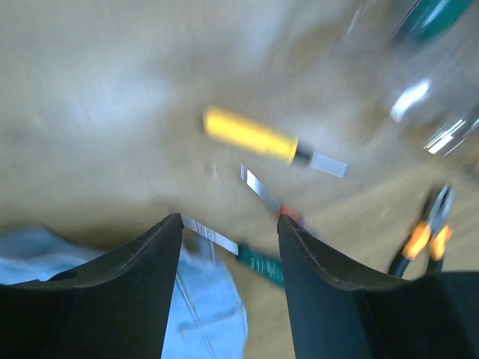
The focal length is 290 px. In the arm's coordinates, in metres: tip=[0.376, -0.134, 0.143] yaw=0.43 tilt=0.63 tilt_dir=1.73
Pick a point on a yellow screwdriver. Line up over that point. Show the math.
Yellow screwdriver: pixel (225, 126)
Spot straight below the gripper: (208, 169)
Gap right in the picture ≈ 0.013 m
Gap up in the picture ≈ 0.039 m
Picture right, in the arm's axes = (cos(yaw), sin(yaw)) = (cos(0.43), sin(0.43)) = (0.909, 0.417)
Picture up, in the arm's axes = (-sin(yaw), cos(yaw)) = (-0.417, 0.909)
Move = gap right × picture right + gap up × picture up = 0.013 × (0.909, 0.417) + 0.039 × (-0.417, 0.909) = (-0.004, 0.041) m
Target = tip + move = (0.376, -0.134) + (-0.004, 0.041) = (0.372, -0.093) m
Length of the move = √((-0.004)² + 0.041²) = 0.041 m
Lined up already (within 0.02 m)? 0.041 ≥ 0.02, so no
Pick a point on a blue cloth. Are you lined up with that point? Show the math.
Blue cloth: pixel (206, 327)
Spot straight below the gripper: (208, 169)
Gap right in the picture ≈ -0.010 m
Gap up in the picture ≈ -0.128 m
Picture right, in the arm's axes = (cos(yaw), sin(yaw)) = (cos(0.43), sin(0.43)) = (0.909, 0.417)
Picture up, in the arm's axes = (-sin(yaw), cos(yaw)) = (-0.417, 0.909)
Move = gap right × picture right + gap up × picture up = -0.010 × (0.909, 0.417) + (-0.128) × (-0.417, 0.909) = (0.044, -0.121) m
Target = tip + move = (0.376, -0.134) + (0.044, -0.121) = (0.420, -0.255) m
Length of the move = √(0.044² + (-0.121)²) = 0.129 m
Lined up (within 0.02 m)? 0.129 ≥ 0.02, so no
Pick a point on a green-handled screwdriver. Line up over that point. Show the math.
Green-handled screwdriver: pixel (268, 265)
Spot straight below the gripper: (208, 169)
Gap right in the picture ≈ 0.054 m
Gap up in the picture ≈ -0.098 m
Picture right, in the arm's axes = (cos(yaw), sin(yaw)) = (cos(0.43), sin(0.43)) = (0.909, 0.417)
Picture up, in the arm's axes = (-sin(yaw), cos(yaw)) = (-0.417, 0.909)
Move = gap right × picture right + gap up × picture up = 0.054 × (0.909, 0.417) + (-0.098) × (-0.417, 0.909) = (0.090, -0.067) m
Target = tip + move = (0.376, -0.134) + (0.090, -0.067) = (0.466, -0.201) m
Length of the move = √(0.090² + (-0.067)²) = 0.112 m
Lined up already (within 0.02 m)? 0.112 ≥ 0.02, so no
